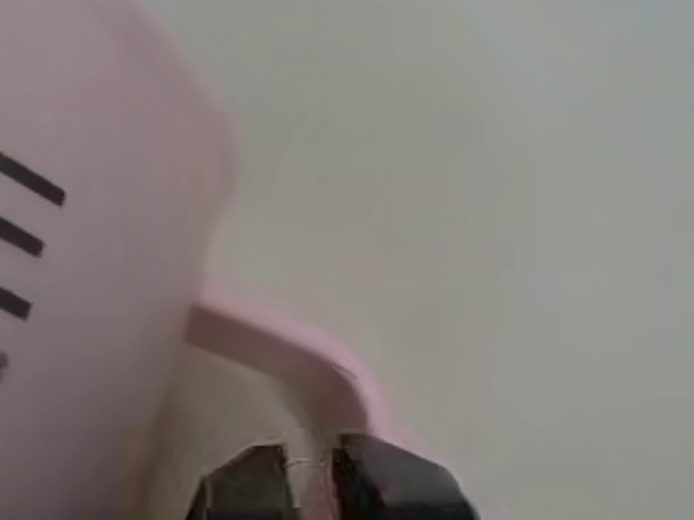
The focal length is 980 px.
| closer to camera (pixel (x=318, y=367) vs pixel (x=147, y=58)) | pixel (x=147, y=58) |
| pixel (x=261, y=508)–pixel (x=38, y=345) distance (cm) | 2 |
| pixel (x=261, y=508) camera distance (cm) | 7 |
